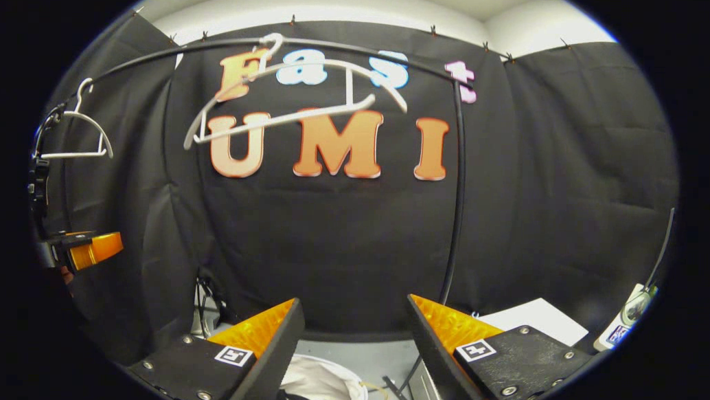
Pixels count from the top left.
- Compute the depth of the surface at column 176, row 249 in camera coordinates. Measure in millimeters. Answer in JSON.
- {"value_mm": 763}
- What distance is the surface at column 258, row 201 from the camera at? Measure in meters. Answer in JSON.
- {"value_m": 0.920}
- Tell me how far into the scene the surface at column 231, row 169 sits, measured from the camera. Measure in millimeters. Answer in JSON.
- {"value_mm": 911}
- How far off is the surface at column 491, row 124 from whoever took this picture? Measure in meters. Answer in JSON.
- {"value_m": 0.953}
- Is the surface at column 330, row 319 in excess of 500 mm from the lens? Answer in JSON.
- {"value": true}
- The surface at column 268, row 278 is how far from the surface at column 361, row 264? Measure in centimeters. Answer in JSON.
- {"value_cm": 46.4}
